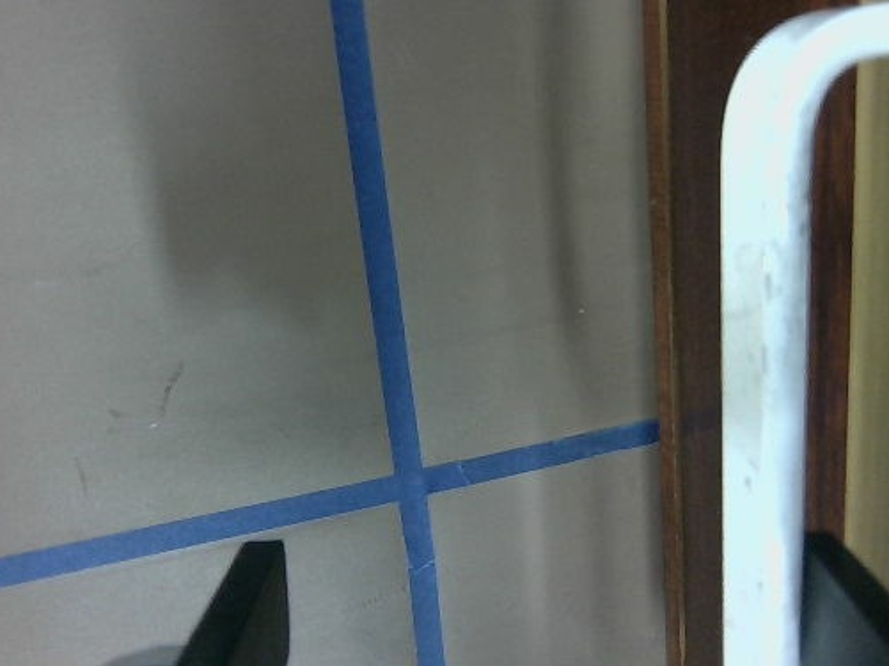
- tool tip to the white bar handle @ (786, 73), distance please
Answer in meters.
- approx. 0.100 m
